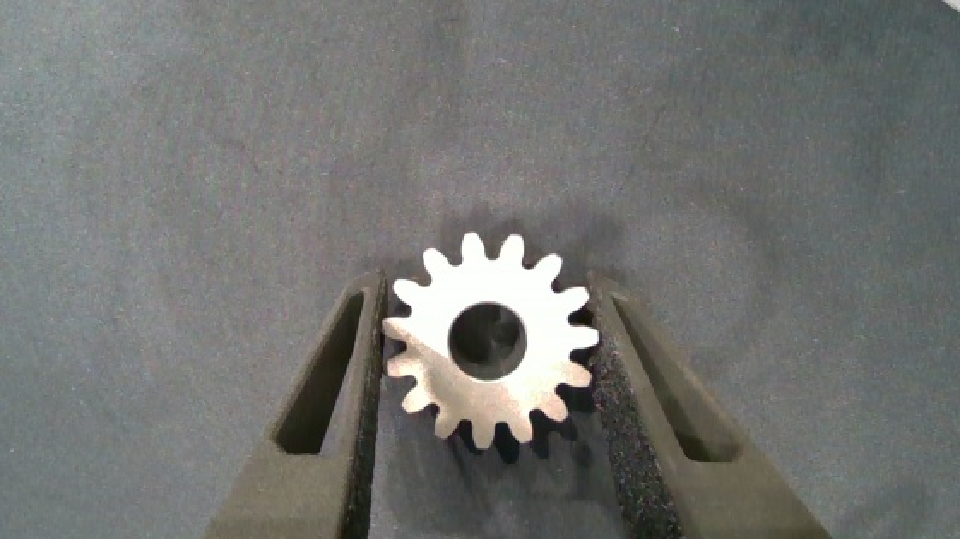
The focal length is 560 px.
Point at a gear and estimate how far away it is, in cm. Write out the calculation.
Position in the image: (491, 379)
Opposite edges: (483, 246), (498, 421)
Span in the image = √((498 − 483)² + (421 − 246)²) = 176 px
Real span ≈ 3.7 cm
Distance from the camera = focal length × real span ÷ span in the image = 560 × 3.7 ÷ 176 = 11.8 cm
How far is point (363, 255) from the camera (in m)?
0.130
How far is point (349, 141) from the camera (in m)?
0.128
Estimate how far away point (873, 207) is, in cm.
12.5
